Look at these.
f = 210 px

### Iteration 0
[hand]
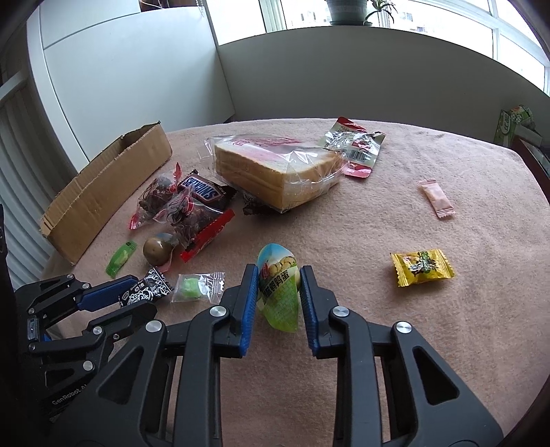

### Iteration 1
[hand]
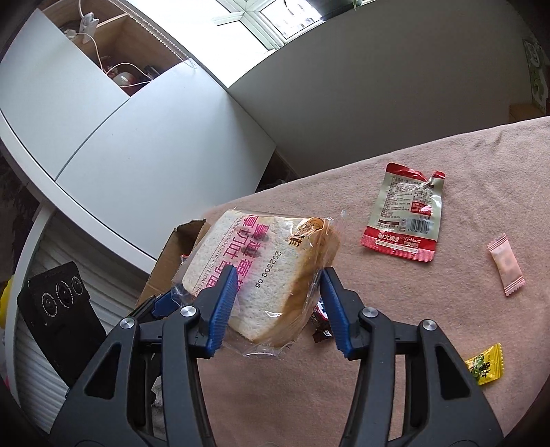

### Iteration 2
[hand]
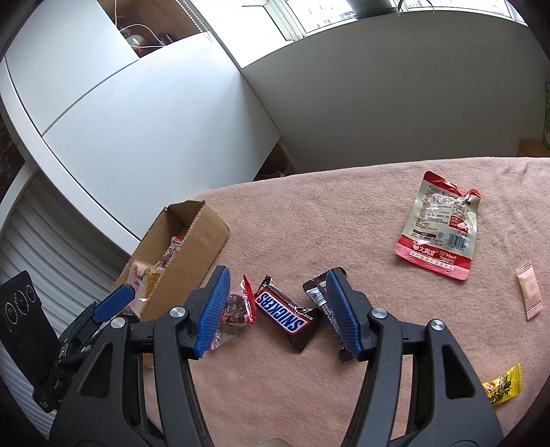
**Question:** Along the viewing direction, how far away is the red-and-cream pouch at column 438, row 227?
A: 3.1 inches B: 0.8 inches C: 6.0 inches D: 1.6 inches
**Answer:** C

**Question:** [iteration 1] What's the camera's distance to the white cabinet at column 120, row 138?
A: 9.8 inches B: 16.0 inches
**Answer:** B

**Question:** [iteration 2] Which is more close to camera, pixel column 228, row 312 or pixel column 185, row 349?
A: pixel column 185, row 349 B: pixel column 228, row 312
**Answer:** A

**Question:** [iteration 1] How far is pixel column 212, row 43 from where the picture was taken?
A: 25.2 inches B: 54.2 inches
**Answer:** A

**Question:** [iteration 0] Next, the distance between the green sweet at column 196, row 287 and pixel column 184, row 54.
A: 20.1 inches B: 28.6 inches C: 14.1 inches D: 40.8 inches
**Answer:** B

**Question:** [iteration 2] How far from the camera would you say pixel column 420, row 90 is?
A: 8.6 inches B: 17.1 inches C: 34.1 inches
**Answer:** B

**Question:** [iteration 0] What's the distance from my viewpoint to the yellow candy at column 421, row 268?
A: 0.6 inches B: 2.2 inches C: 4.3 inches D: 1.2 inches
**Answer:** C

